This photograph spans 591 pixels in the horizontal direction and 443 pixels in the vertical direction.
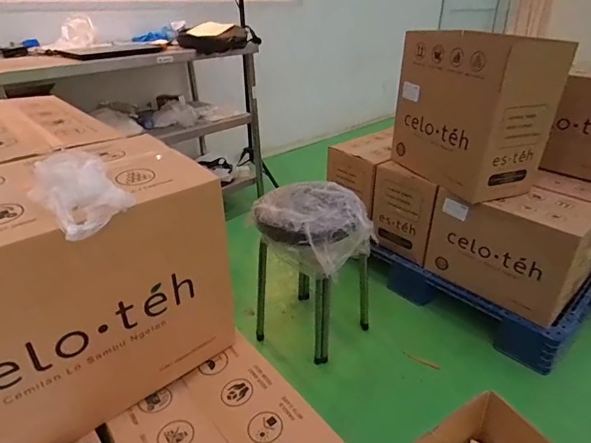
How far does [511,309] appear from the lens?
135.6 cm

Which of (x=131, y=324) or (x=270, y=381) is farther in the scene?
(x=270, y=381)

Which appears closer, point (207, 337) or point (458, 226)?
point (207, 337)

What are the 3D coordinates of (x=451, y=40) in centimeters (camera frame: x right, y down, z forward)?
(47.3, -54.8, 121.5)

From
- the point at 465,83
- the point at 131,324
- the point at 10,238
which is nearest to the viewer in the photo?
the point at 10,238

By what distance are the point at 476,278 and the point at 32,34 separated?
81.70 inches

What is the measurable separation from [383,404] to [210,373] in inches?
31.35

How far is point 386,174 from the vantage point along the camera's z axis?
5.057 ft

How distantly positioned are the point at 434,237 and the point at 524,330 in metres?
0.418

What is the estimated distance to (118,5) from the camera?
6.259 feet

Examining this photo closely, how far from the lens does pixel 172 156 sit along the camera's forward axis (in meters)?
0.663

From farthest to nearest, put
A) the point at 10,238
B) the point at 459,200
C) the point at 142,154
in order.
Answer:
the point at 459,200, the point at 142,154, the point at 10,238

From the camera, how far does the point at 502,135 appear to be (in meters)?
1.187

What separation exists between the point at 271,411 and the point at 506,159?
104.6 centimetres

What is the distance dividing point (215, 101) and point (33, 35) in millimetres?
854

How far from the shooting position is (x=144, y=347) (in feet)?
2.074

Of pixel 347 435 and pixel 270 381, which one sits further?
pixel 347 435

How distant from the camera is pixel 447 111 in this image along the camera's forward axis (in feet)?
4.206

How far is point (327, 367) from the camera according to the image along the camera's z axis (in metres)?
1.342

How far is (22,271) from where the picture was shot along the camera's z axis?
0.478 meters

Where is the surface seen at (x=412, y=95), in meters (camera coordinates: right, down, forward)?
(0.414, -0.448, 1.427)

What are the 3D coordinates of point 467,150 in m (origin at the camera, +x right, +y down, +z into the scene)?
(0.546, -0.223, 1.268)

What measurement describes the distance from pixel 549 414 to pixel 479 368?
250mm
